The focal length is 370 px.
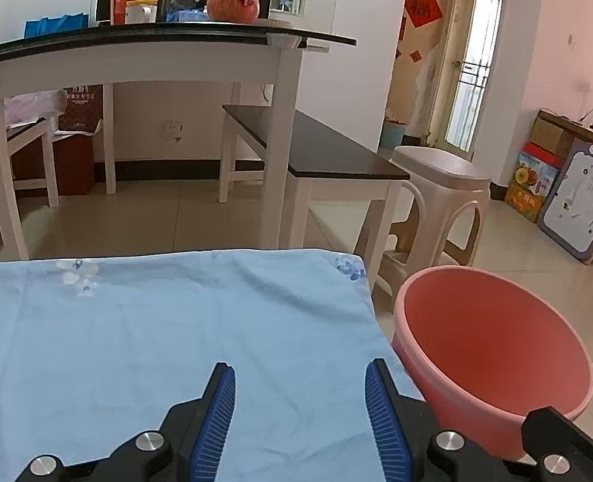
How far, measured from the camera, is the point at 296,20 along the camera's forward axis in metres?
1.613

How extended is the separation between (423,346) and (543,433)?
316 mm

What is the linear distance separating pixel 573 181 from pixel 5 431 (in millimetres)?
2653

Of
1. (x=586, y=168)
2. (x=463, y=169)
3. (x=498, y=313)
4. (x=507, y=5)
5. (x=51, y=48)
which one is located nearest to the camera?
(x=498, y=313)

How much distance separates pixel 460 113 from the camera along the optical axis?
9.787ft

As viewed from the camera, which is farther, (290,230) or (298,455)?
(290,230)

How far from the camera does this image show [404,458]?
0.071m

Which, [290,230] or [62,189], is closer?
[290,230]

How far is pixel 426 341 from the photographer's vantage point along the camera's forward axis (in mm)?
397

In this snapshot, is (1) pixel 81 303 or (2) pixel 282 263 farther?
(2) pixel 282 263

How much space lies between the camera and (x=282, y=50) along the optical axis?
618 millimetres

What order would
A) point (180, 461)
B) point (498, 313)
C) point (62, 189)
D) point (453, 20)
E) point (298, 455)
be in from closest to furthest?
point (180, 461) → point (298, 455) → point (498, 313) → point (62, 189) → point (453, 20)

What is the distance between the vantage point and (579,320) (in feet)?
4.223

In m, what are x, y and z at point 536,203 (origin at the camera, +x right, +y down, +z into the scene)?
(1.616, -0.289, 2.139)

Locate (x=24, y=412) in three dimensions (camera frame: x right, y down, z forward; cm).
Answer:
(-20.6, 12.3, 20.2)

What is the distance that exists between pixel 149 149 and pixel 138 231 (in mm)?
586

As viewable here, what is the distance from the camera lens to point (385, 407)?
93 millimetres

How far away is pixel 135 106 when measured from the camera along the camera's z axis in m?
1.652

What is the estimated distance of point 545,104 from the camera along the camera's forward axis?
2.124 m

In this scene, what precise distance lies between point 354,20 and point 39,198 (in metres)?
1.819

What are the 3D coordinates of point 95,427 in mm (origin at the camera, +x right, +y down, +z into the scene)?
(-143, 128, 211)

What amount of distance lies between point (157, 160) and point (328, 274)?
1.666 metres

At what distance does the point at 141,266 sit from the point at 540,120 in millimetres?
2696
